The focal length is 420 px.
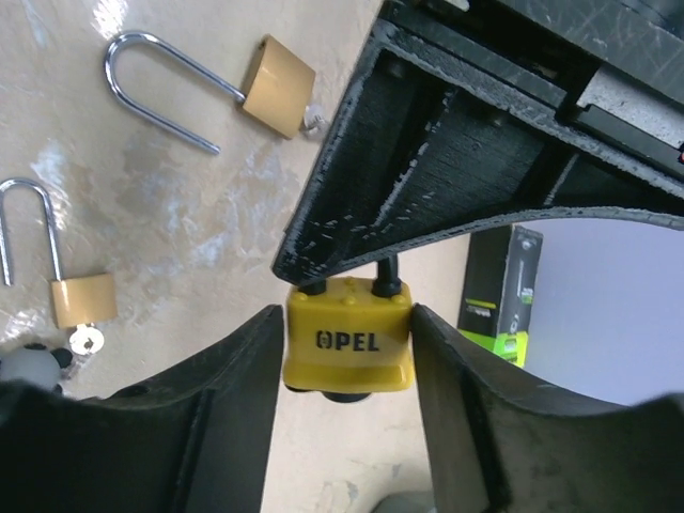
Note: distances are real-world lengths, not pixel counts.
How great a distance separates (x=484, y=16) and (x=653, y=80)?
0.039 meters

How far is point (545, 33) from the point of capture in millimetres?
94

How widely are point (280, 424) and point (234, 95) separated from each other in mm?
257

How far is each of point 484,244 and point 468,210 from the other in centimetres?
41.2

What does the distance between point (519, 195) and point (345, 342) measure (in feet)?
0.239

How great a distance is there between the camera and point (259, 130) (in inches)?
11.87

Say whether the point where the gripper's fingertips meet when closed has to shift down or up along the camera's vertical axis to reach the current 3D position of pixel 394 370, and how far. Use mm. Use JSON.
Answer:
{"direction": "down", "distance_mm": 20}

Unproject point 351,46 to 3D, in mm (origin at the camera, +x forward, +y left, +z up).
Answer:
(353, -1, 183)

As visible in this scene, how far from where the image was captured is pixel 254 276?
1.031ft

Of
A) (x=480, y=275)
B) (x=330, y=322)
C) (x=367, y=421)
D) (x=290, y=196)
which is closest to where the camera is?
(x=330, y=322)

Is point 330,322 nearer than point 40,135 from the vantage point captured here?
Yes

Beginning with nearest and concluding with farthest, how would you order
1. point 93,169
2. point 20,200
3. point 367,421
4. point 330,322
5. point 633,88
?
point 633,88
point 330,322
point 20,200
point 93,169
point 367,421

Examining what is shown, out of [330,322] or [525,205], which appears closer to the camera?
[525,205]

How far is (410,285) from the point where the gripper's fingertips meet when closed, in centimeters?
31.0

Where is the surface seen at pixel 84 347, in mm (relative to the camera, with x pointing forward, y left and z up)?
(237, 151, -48)

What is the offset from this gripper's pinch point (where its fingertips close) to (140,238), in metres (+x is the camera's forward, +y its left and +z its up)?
(0.105, 0.126, 0.033)

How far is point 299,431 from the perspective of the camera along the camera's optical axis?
1.194ft

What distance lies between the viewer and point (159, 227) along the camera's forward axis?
10.28 inches

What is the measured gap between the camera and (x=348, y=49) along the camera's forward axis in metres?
0.352

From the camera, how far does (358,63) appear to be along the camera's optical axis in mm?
99

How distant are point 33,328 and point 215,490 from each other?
20.6 cm

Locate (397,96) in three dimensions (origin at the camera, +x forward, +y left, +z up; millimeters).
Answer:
(106, -12, 42)

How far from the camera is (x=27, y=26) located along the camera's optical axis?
20.5 centimetres

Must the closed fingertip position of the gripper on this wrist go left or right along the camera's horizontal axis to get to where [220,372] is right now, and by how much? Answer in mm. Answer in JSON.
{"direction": "left", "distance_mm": 25}

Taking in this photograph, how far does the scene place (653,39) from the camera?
8.7 cm

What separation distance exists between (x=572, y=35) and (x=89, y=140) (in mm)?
238

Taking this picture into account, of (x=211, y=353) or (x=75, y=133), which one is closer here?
(x=211, y=353)
